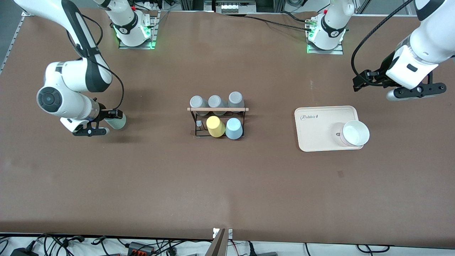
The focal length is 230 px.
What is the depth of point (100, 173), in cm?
104.8
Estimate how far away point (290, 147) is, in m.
1.089
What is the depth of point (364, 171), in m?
1.052
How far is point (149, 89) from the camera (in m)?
1.189
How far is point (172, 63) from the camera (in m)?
1.239
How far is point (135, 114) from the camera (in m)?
1.147
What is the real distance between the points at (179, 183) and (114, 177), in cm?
29.4
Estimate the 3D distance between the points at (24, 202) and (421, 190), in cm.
174.4
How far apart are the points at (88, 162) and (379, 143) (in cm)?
136.0
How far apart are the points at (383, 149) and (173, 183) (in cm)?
98.2
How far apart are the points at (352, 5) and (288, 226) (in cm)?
100.3
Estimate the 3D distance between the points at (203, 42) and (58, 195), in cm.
101.4
